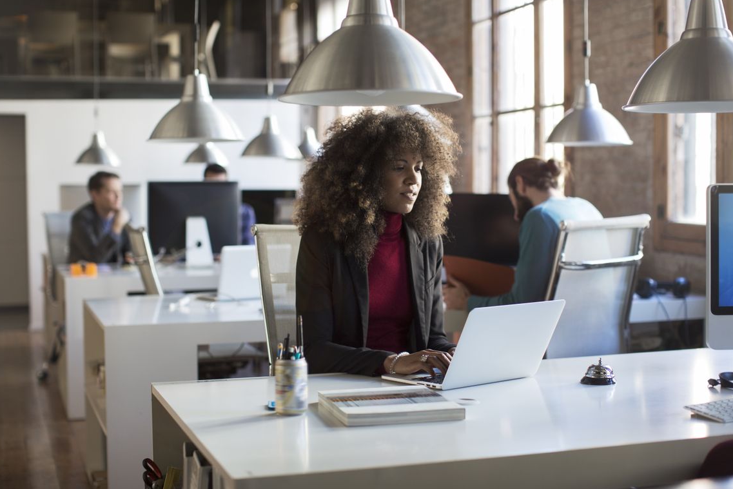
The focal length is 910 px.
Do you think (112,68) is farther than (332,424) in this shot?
Yes

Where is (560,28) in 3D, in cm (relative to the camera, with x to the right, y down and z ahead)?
(129, -143, 600)

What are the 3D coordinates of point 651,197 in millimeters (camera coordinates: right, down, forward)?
(1534, -252, 4865)

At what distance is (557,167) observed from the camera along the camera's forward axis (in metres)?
4.23

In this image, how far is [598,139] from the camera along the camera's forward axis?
4100 mm

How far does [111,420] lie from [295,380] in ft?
6.10

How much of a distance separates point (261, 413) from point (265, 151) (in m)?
4.65

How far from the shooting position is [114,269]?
20.1ft

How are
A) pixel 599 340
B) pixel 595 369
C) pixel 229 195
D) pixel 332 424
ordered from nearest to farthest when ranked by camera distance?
pixel 332 424 → pixel 595 369 → pixel 599 340 → pixel 229 195

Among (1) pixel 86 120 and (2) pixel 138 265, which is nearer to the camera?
(2) pixel 138 265

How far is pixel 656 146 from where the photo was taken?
4.78 metres

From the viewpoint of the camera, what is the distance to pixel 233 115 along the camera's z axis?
10034 mm

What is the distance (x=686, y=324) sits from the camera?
14.2 ft

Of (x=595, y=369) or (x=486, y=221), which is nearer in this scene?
(x=595, y=369)

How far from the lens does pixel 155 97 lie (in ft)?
31.7

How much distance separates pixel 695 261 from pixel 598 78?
52.9 inches

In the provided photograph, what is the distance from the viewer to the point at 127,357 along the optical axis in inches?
140

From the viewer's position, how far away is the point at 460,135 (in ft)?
23.9

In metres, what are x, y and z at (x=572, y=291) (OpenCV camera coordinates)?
(0.80, 0.18, 3.50)

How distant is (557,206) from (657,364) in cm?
131

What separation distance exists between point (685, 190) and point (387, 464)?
3616 mm

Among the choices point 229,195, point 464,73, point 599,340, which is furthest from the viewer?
point 464,73

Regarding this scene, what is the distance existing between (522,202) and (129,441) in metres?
2.10
